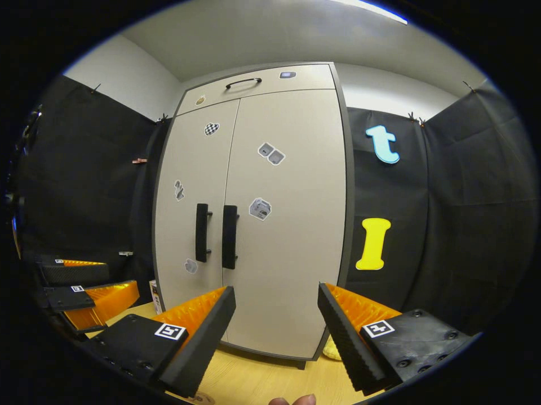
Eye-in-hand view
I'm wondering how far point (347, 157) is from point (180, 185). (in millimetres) about 409 millimetres
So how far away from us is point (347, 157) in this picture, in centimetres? about 31.7 centimetres
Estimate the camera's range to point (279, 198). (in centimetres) about 35.1 centimetres
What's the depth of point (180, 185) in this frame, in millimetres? about 433 millimetres
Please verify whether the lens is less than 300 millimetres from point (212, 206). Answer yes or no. no
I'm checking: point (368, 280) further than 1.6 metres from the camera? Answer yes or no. no
